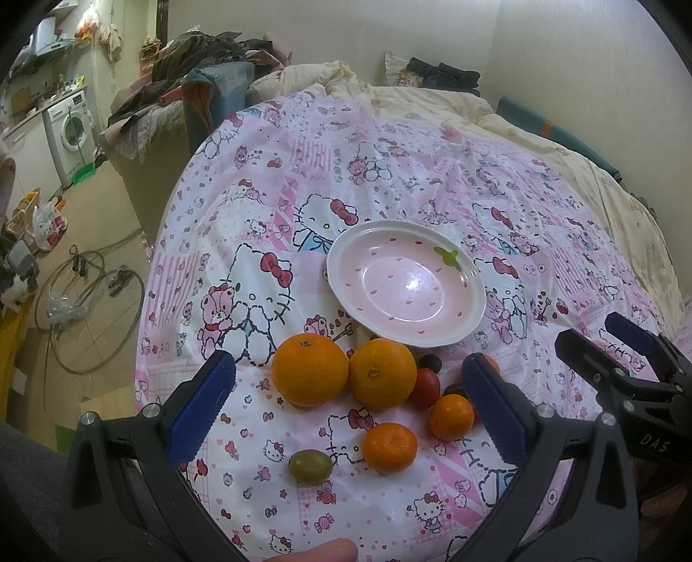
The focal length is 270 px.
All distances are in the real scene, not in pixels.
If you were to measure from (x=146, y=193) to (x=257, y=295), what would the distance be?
0.732m

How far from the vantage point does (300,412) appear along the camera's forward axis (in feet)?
0.657

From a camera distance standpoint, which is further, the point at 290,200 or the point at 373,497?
the point at 290,200

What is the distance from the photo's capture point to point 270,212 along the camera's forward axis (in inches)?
13.99

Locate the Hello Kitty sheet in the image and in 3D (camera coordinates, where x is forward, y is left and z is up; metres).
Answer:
(389, 173), at (0.453, -0.077, 0.188)

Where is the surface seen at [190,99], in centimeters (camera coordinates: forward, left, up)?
(33.0, 27.5, 31.4)

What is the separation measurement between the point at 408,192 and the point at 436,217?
0.271 feet

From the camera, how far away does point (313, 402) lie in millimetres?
193

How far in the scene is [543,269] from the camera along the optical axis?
14.56 inches

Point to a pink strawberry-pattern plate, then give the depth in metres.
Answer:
(407, 281), 0.335 metres

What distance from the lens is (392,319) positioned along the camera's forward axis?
0.291 m

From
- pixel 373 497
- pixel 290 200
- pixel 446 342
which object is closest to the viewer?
pixel 373 497

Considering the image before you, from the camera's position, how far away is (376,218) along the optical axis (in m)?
0.393

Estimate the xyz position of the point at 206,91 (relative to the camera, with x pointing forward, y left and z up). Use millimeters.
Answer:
(329, 244, 322)

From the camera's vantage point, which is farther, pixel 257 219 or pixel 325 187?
pixel 325 187

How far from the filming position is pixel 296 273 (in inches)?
11.64

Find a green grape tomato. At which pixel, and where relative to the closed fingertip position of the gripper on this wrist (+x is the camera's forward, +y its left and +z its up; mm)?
(310, 467), offset (22, 26, -100)

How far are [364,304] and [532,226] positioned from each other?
15.66 inches

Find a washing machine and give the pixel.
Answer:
[72,130]

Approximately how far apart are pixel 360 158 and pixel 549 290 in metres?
0.422

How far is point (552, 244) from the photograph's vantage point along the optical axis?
0.411 metres

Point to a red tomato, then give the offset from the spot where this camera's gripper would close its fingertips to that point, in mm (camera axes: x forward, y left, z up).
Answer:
(425, 387), offset (90, -71, -65)
